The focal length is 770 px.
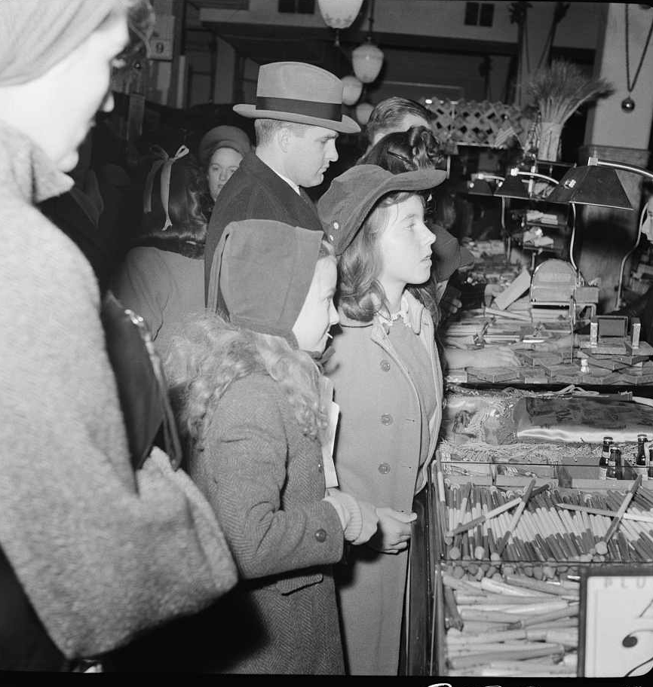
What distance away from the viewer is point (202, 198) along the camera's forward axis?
219 centimetres

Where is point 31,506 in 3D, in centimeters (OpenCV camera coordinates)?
(-51, 28, 134)

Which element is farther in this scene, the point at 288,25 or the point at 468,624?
the point at 288,25

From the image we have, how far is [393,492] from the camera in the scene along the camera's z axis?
2163mm

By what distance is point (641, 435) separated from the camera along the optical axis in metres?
2.52

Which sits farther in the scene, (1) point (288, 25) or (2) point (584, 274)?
(2) point (584, 274)

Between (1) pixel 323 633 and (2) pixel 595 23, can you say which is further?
(2) pixel 595 23

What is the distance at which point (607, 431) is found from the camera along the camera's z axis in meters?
2.60

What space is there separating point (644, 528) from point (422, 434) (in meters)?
0.64

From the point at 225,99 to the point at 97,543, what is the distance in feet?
4.32

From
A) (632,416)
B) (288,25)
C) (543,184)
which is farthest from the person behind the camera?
(543,184)

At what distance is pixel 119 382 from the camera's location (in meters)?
1.41

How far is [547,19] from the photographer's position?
6.99ft

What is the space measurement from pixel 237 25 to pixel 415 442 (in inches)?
49.3

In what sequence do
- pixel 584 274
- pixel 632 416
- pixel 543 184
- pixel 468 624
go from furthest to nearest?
1. pixel 543 184
2. pixel 584 274
3. pixel 632 416
4. pixel 468 624

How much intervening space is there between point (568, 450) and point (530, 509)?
0.50 m

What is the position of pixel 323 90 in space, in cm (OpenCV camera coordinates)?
(-1, -69, 210)

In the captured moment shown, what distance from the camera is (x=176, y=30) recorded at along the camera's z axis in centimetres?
202

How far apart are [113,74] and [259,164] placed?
450 mm

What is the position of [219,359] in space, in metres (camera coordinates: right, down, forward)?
(-0.24, 0.04, 1.75)

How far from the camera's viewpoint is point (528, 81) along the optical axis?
3011 mm

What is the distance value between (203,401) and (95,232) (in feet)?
1.66

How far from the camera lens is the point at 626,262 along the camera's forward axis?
3413 millimetres
